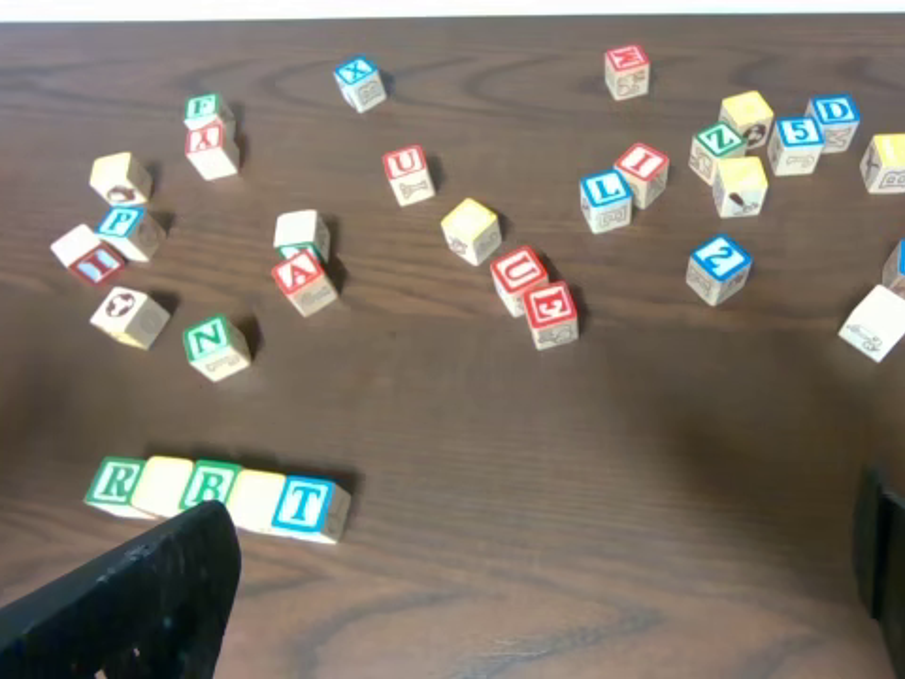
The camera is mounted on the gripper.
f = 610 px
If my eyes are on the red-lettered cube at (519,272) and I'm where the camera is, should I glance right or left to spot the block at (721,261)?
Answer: Right
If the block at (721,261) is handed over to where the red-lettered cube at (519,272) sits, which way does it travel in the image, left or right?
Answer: Left
